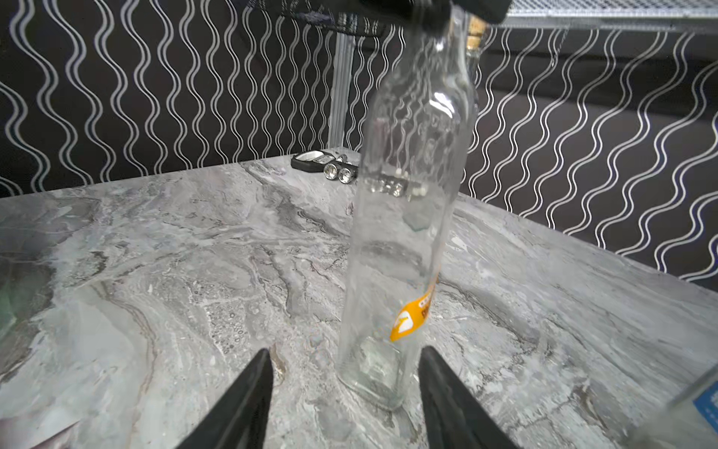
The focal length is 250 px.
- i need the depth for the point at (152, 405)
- The scene depth at the point at (152, 405) is 16.8 centimeters.
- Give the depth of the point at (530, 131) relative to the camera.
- The distance between the lens and the point at (530, 131) is 52.5 centimeters.
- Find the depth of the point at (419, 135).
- The camera is separated from the point at (419, 135) by 11.8 centimeters.
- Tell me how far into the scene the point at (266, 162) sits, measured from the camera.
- From where the picture was taken, the point at (266, 162) is about 58.8 centimeters away.
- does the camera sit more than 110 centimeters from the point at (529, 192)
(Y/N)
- N
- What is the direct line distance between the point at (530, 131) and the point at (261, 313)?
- The actual distance between the point at (530, 131) and the point at (261, 313) is close to 60.2 centimeters.
